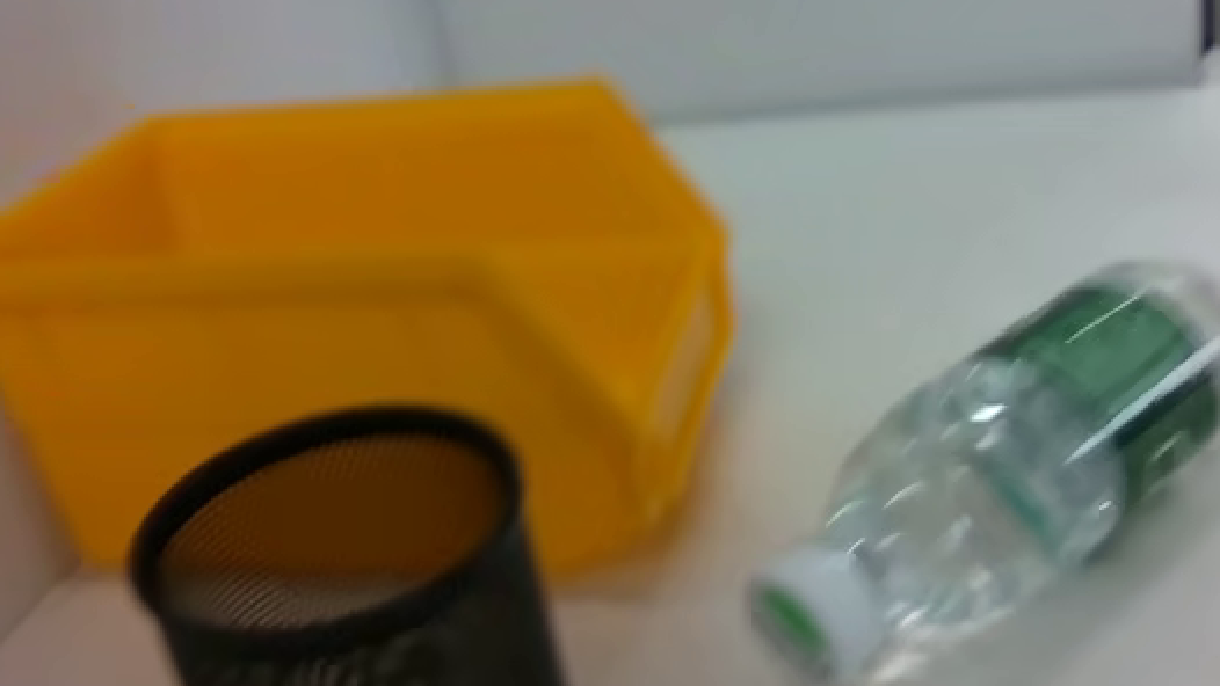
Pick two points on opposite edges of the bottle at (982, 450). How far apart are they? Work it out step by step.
Physical size ≈ 5.7 cm
Edge pixels: (935, 380), (1064, 571)
Apparent size = √((1064 - 935)² + (571 - 380)²) = 230 px
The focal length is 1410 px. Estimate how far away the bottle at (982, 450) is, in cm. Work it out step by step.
Depth = focal length × physical size / apparent size = 1410 × 5.7 / 230 = 34.9 cm
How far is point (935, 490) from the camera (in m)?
0.350
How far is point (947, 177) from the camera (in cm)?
64.8
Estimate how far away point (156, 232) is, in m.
0.505
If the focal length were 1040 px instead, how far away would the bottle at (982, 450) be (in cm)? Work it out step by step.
Depth = focal length × physical size / apparent size = 1040 × 5.7 / 230 = 25.8 cm
